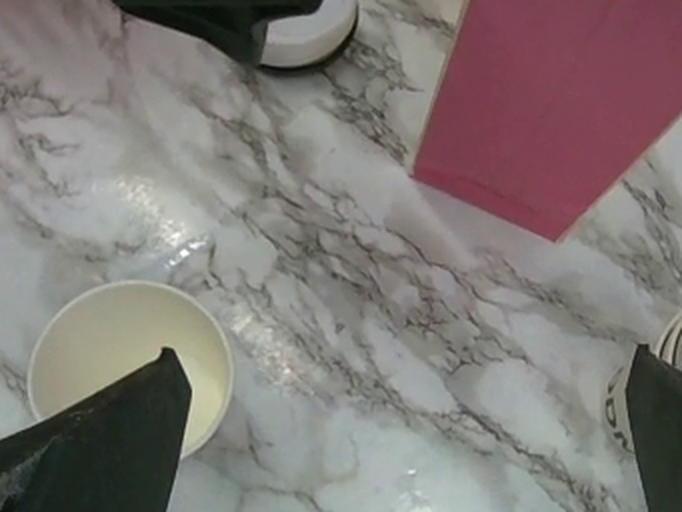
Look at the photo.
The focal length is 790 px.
In camera coordinates, the point at (671, 185) has a depth of 52.8 cm.
From the viewpoint of this photo, the point at (371, 53) is 54.9 cm away.
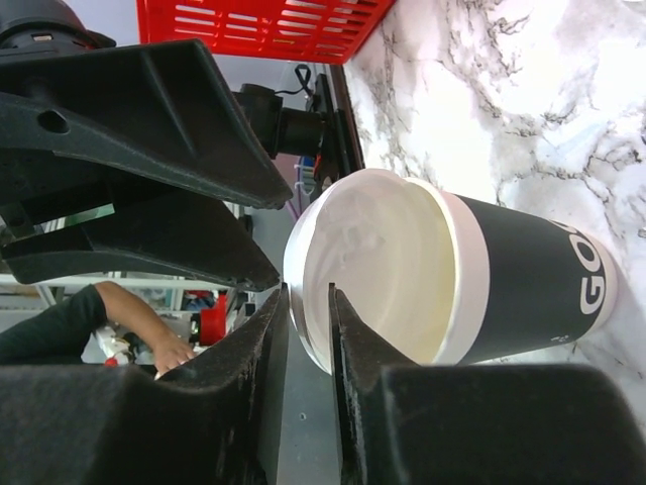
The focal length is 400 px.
In camera coordinates, the point at (211, 190) has a depth of 14.0 cm.
From the viewpoint of this photo, the point at (250, 177) is 14.5 cm away.
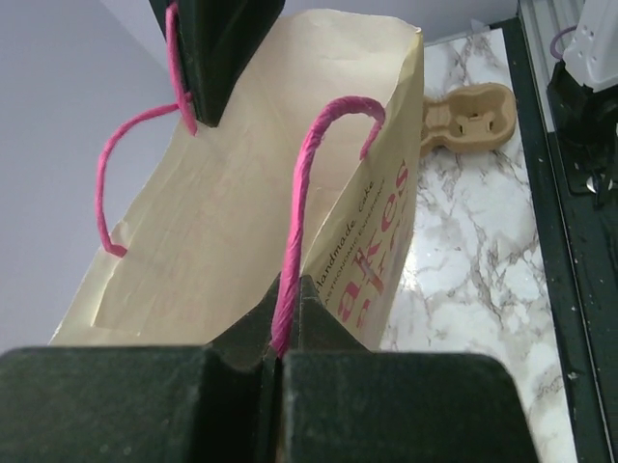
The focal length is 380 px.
In camera coordinates, the point at (529, 244) has a depth of 53.1 cm.
From the viewpoint of this photo, the point at (82, 340) is 18.4 cm away.
